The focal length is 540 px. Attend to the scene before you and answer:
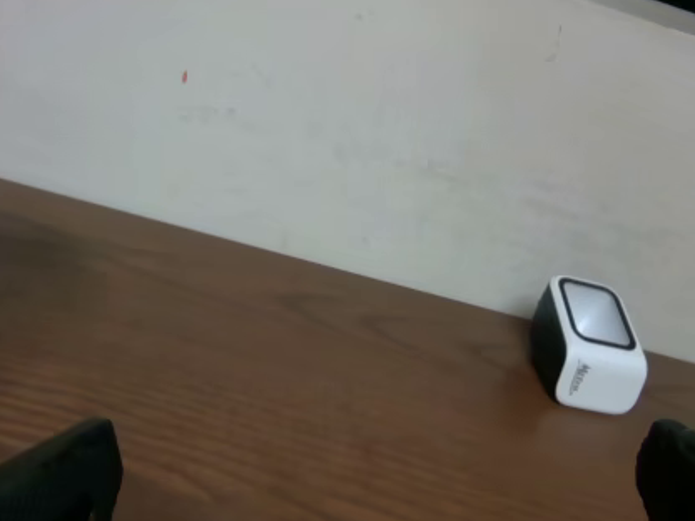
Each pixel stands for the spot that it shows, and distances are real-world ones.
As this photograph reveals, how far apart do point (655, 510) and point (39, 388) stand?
384 millimetres

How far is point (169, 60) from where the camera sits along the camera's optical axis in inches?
21.67

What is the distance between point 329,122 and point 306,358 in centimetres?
24.5

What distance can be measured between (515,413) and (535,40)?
354 millimetres

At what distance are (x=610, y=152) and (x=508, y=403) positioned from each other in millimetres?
284

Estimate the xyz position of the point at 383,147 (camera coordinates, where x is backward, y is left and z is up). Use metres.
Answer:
(-0.569, -0.039, 0.119)

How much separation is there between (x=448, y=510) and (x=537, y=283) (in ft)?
1.095

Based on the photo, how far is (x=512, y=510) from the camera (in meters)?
0.376

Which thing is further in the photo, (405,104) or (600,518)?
(405,104)

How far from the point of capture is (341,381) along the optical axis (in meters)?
0.457

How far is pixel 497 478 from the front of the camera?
400mm

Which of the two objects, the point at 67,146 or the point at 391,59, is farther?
the point at 67,146

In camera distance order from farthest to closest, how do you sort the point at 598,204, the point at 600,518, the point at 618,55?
the point at 598,204 → the point at 618,55 → the point at 600,518

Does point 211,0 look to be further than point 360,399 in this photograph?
Yes

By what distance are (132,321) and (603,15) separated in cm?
51.1

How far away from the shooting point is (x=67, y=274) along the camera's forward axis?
0.492m

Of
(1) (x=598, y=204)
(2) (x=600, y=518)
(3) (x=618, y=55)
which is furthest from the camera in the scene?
(1) (x=598, y=204)

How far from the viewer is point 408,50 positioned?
52.8cm

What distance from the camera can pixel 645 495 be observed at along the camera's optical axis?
0.297 feet

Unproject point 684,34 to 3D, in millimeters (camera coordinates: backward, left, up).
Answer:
(-502, -327, 220)

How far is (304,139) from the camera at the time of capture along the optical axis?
571 millimetres

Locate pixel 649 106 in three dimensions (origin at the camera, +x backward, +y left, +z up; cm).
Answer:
(-53.2, -30.8, 15.8)

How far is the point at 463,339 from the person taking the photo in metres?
0.568
